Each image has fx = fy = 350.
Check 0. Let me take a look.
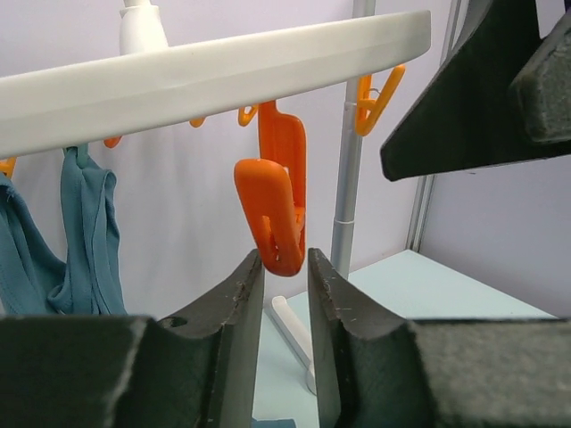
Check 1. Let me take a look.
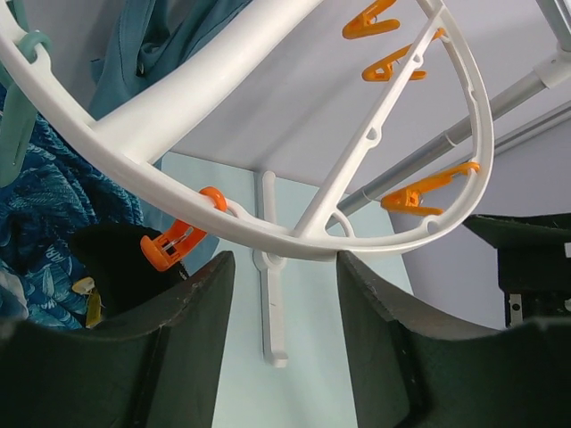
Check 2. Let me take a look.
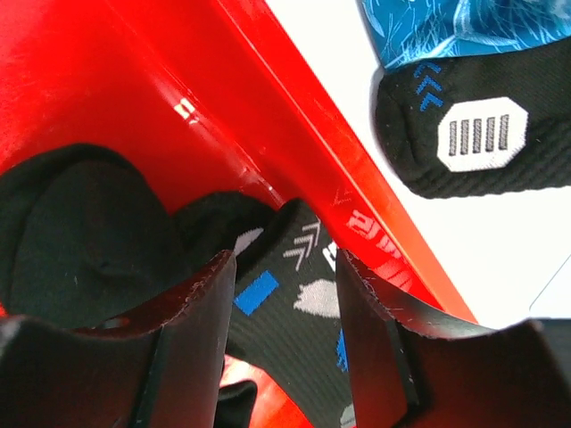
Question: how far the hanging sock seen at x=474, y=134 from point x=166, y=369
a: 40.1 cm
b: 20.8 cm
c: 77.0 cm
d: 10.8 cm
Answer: b: 20.8 cm

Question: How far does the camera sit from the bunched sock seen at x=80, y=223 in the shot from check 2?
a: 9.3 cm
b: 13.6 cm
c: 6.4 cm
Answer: b: 13.6 cm

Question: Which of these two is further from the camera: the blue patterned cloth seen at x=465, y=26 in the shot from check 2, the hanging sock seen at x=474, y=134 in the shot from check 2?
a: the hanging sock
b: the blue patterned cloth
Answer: a: the hanging sock

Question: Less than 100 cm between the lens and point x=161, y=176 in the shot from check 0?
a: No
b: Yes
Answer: b: Yes

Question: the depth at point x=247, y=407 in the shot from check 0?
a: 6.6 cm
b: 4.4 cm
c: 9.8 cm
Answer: c: 9.8 cm

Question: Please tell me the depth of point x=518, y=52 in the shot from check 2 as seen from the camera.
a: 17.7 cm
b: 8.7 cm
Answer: a: 17.7 cm

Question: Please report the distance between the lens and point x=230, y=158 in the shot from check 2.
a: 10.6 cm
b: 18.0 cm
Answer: b: 18.0 cm

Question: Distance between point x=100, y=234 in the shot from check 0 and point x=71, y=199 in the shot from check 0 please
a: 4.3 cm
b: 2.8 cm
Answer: a: 4.3 cm

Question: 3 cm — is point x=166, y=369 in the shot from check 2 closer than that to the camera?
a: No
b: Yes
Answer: a: No

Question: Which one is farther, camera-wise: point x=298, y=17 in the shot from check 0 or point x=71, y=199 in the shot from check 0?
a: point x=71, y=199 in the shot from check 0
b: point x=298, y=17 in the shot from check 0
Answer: b: point x=298, y=17 in the shot from check 0

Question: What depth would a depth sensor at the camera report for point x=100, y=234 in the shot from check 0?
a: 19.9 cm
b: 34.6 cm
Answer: b: 34.6 cm

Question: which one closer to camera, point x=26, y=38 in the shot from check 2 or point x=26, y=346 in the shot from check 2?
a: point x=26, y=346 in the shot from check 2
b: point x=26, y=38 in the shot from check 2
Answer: a: point x=26, y=346 in the shot from check 2

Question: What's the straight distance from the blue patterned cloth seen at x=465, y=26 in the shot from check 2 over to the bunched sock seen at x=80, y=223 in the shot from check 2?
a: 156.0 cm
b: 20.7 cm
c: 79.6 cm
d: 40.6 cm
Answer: b: 20.7 cm

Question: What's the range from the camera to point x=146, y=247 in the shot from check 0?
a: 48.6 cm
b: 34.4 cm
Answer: a: 48.6 cm

